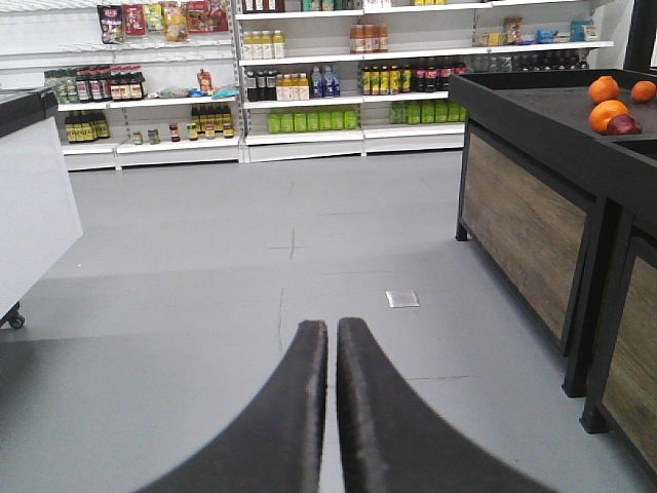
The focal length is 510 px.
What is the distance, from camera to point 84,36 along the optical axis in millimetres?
3842

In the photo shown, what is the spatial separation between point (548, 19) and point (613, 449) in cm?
361.9

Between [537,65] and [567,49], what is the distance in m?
0.255

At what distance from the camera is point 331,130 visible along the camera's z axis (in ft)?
13.137

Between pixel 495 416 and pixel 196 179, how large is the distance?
2.703m

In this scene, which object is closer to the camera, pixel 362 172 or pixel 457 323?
pixel 457 323

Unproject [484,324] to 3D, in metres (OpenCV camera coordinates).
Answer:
(0.553, 0.326, 1.780)

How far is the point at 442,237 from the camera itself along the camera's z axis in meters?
2.460

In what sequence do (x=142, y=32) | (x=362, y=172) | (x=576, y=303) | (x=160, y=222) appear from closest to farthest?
(x=576, y=303), (x=160, y=222), (x=362, y=172), (x=142, y=32)

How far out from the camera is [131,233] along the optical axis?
2.695 meters

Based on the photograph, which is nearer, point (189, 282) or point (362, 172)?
point (189, 282)

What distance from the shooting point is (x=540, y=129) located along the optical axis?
4.482 feet

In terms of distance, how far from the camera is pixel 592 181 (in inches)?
45.17

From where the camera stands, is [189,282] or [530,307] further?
[189,282]

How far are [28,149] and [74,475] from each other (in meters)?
0.913

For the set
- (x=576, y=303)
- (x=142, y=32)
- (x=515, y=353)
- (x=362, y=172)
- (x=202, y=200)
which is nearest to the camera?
(x=576, y=303)

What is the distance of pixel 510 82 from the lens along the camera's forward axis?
2186 mm

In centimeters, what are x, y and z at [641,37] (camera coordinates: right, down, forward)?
(130.5, -80.0, 211.2)

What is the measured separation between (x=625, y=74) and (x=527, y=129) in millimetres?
932

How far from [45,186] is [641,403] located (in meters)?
1.700

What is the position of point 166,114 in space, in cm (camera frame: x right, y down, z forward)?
(-125.1, -91.7, 403.1)

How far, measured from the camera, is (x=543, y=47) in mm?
3696

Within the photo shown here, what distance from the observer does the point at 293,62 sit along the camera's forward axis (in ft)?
12.109
